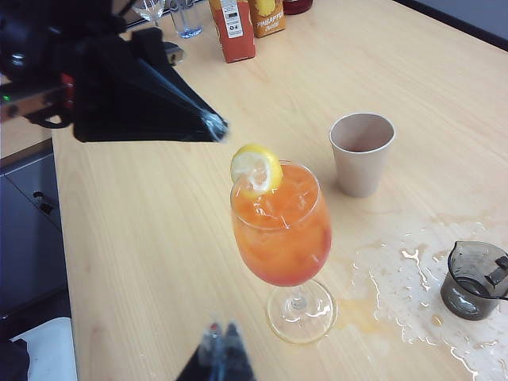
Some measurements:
Does the orange-over-red drink at pixel <281, 225> fit in 39 mm of space side to side? no
How broad is the lemon slice at pixel <255, 163>? In millimeters, please. 29 mm
How far away does the orange-over-red drink at pixel <281, 225> sit from the point where this was shot? In millimeters, please. 239 mm
